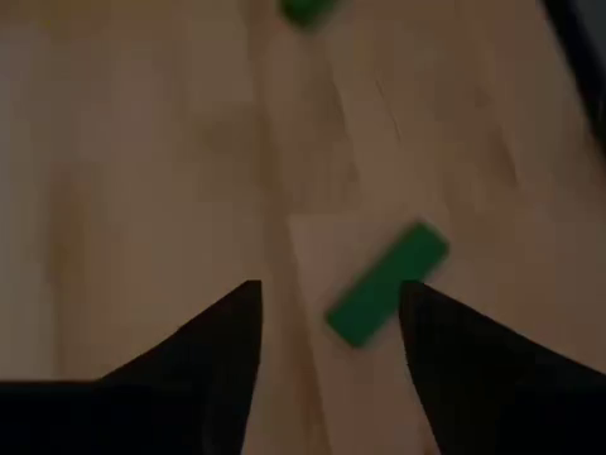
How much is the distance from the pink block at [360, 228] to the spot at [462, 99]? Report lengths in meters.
pink block not visible
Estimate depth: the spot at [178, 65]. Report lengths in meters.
0.277 metres
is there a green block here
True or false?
true
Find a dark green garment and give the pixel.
not in frame
